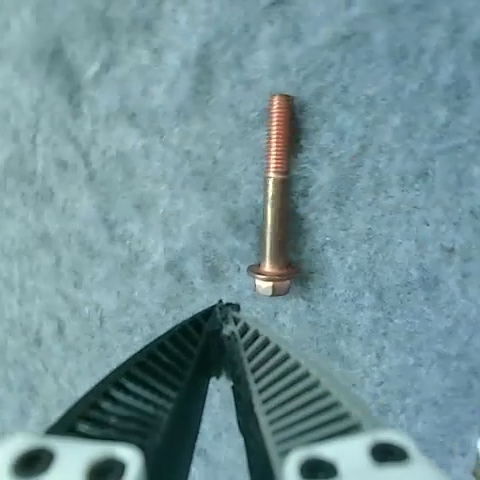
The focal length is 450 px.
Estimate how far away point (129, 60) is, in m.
0.177
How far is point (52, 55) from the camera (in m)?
0.185
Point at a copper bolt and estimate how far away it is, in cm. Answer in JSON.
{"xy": [272, 200], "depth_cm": 17.0}
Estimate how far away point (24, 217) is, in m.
0.214
